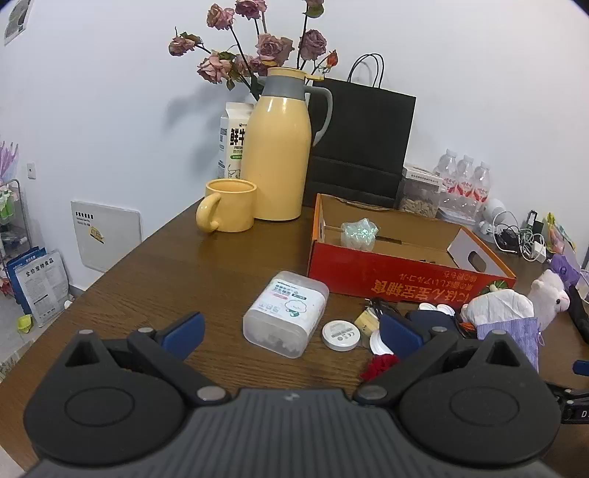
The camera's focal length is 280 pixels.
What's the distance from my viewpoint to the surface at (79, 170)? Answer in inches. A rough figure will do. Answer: I'd say 33 in.
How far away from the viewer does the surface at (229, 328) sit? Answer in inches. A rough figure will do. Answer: 11 in from the camera.
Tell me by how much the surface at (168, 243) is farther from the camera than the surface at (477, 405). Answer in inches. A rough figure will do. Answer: The gap is 15 in.
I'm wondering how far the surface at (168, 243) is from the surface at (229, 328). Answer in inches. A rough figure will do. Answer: Looks like 9 in.
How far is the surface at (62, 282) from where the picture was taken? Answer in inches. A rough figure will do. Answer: I'd estimate 41 in.
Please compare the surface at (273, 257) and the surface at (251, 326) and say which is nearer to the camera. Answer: The surface at (251, 326) is nearer.
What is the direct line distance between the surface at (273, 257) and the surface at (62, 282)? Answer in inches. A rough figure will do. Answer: 53 in
